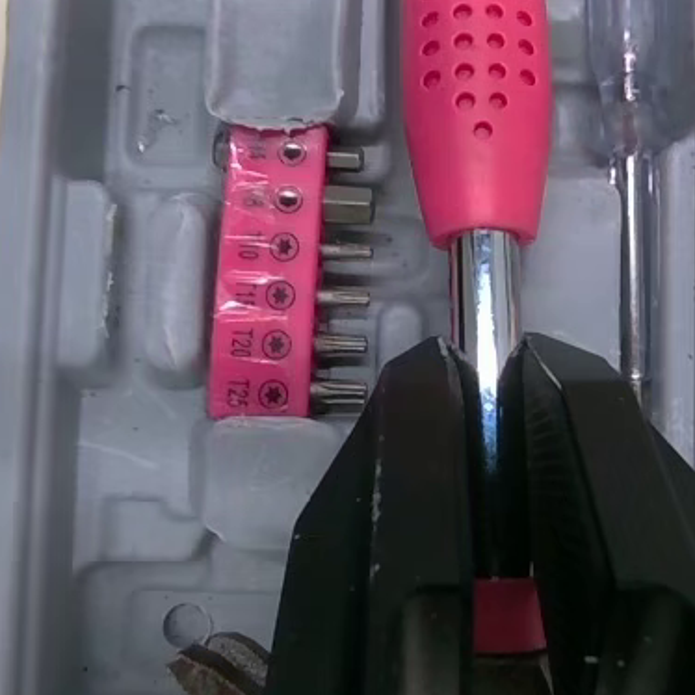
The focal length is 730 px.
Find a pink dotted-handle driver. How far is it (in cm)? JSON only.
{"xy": [476, 25], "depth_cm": 10.4}
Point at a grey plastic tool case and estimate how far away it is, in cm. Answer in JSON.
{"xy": [129, 521], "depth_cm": 11.6}
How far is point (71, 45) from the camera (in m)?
0.116
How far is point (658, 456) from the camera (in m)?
0.068
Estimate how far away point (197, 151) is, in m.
0.125
